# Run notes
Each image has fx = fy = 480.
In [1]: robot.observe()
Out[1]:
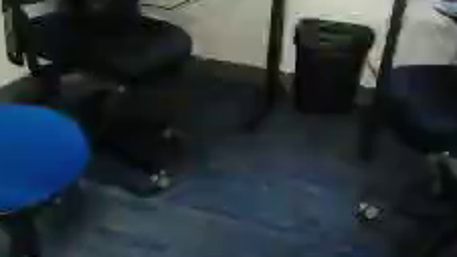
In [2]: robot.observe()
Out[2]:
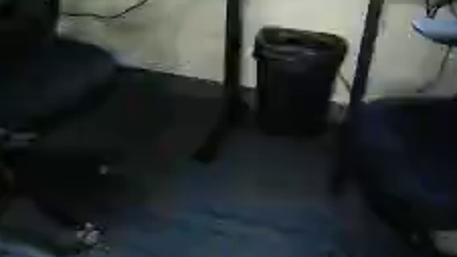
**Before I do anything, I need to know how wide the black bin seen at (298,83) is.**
Roughly 0.3 meters

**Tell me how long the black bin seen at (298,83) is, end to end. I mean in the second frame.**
Roughly 0.5 meters

